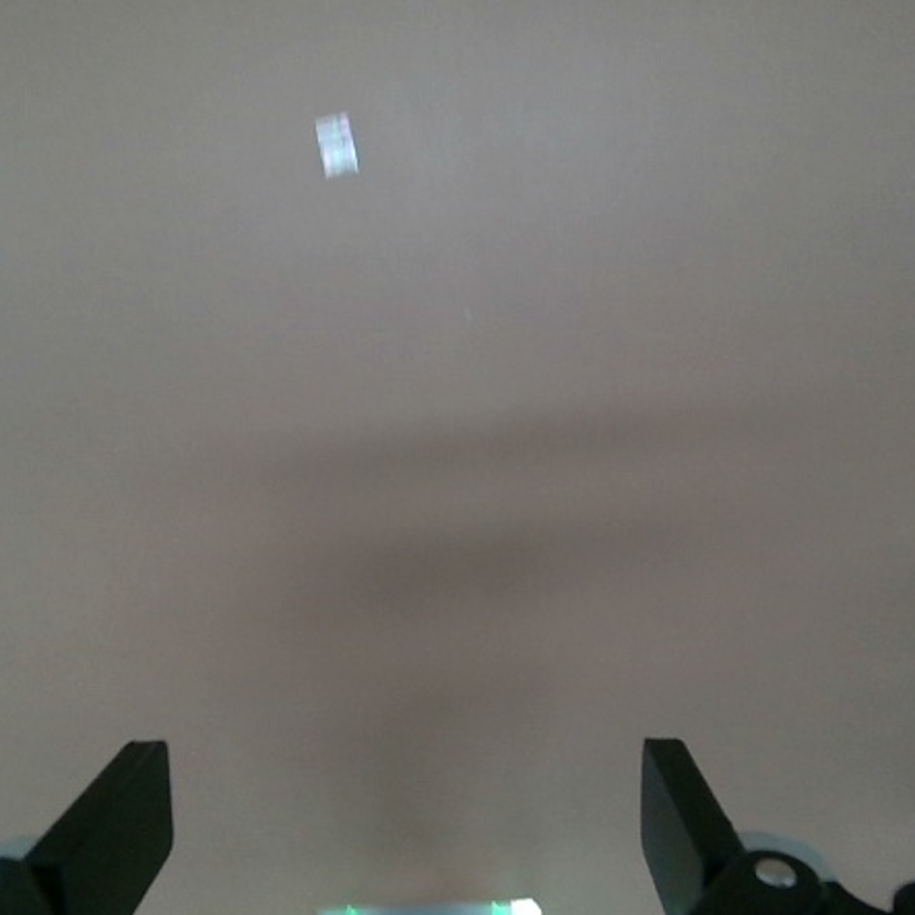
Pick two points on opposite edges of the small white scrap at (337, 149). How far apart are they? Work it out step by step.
True size ≈ 3.9 cm
Edge pixels: (331, 117), (342, 174)
Size in the image = √((342 - 331)² + (174 - 117)²) = 58 px
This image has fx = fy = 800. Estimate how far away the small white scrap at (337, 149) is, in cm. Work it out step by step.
Distance = focal length × true size / size in the image = 800 × 3.9 / 58 = 53.8 cm
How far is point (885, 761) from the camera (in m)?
0.65
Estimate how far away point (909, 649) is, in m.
0.63
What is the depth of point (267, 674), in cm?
65.6
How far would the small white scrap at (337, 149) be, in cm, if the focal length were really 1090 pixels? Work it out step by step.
Distance = focal length × true size / size in the image = 1090 × 3.9 / 58 = 73.3 cm
